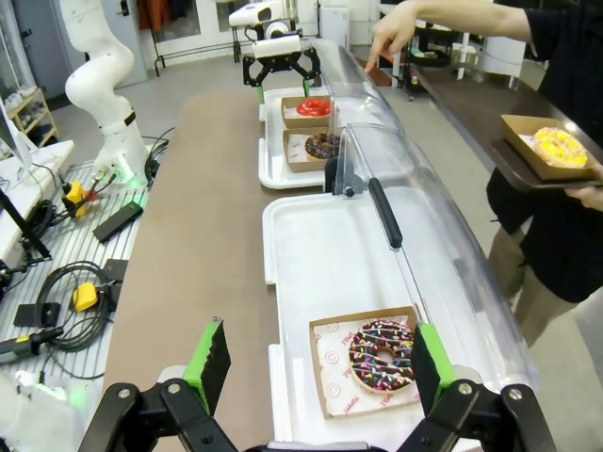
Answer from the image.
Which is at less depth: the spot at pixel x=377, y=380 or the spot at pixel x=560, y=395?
spot at pixel x=377, y=380

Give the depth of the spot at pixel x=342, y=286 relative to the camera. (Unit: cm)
49.7

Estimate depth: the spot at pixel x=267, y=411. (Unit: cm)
38.2

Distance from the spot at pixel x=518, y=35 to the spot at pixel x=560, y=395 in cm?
144.3

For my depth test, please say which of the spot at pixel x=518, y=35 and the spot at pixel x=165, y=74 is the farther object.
spot at pixel x=165, y=74

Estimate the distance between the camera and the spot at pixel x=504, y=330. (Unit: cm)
40.0

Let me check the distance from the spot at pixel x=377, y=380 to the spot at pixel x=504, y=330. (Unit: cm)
19.8

